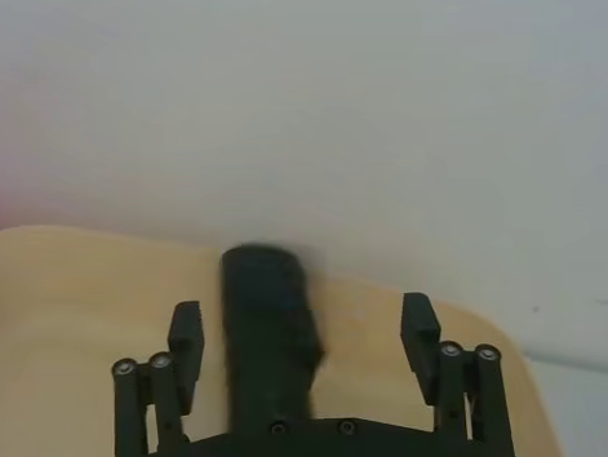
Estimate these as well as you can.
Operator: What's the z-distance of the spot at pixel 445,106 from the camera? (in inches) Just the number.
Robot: 11.9
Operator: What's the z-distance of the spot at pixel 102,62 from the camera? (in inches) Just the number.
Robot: 12.9
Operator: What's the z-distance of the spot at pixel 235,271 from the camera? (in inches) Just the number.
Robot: 13.1
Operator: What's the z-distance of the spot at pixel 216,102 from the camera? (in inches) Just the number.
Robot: 13.1
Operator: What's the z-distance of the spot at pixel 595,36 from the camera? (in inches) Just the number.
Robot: 10.4
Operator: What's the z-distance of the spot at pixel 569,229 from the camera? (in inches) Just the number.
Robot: 13.0
